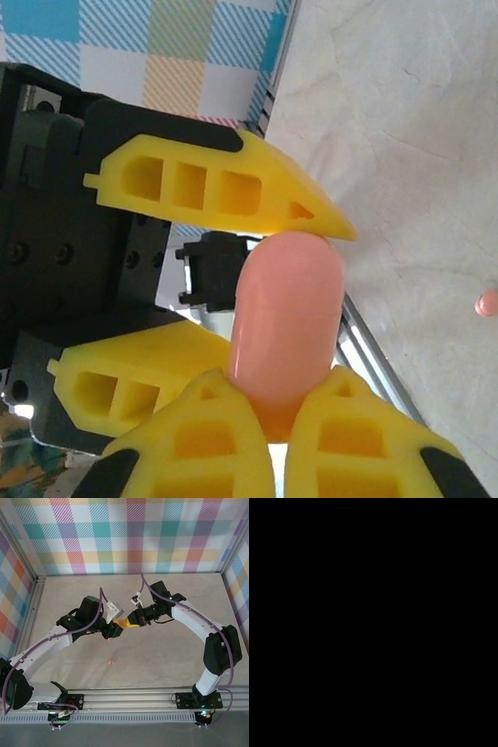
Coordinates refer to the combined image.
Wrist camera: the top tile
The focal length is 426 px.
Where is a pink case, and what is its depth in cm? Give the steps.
Pixel: (286, 305)
Edge pixels: (269, 437), (299, 232)
Size in pixels = √((299 − 269)² + (437 − 232)²) = 207 px
Actual size ≈ 3.8 cm
Depth = focal length × actual size ÷ size in pixels = 426 × 3.8 ÷ 207 = 7.8 cm
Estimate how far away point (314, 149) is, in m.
0.495
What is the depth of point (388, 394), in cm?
38.6
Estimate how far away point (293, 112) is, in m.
0.541
